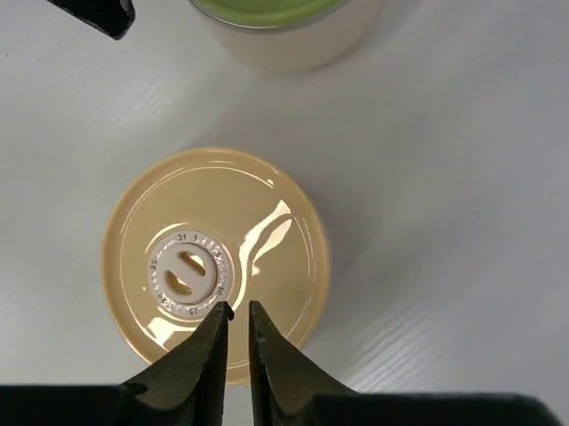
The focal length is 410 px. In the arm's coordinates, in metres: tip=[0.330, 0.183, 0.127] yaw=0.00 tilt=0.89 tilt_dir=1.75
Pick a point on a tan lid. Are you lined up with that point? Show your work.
Tan lid: pixel (212, 227)
Where the gripper would land if lowered straight down: (257, 297)
Gap right in the image ≈ -0.022 m
Gap up in the image ≈ 0.033 m
Image right, in the arm's axes = (cos(yaw), sin(yaw)) = (cos(0.00), sin(0.00)) = (1.000, 0.000)
Image up, in the arm's axes = (-sin(yaw), cos(yaw)) = (0.000, 1.000)
Move = gap right * image right + gap up * image up = -0.022 * (1.000, 0.000) + 0.033 * (0.000, 1.000) = (-0.022, 0.033) m
New position = tip + move = (0.330, 0.183) + (-0.022, 0.033) = (0.308, 0.216) m
Distance to move = sqrt((-0.022)^2 + 0.033^2) = 0.040 m
Lined up (within 0.02 m)? 0.040 >= 0.02, so no
